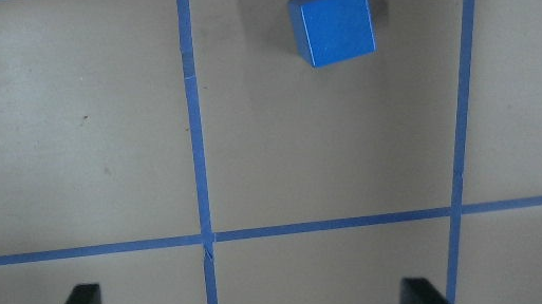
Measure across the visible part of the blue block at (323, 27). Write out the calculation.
Real size: about 5.7 cm
Endpoints: (295, 34), (370, 16)
Apparent size = sqrt((370 - 295)^2 + (34 - 16)^2) = 77 px
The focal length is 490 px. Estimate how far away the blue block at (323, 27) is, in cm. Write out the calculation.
Distance = focal length * real size / apparent size = 490 * 5.7 / 77 = 36.3 cm
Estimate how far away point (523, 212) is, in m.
0.47
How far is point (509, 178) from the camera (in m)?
0.46
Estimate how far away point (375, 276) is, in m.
0.48
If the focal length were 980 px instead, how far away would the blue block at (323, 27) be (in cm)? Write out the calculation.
Distance = focal length * real size / apparent size = 980 * 5.7 / 77 = 72.5 cm
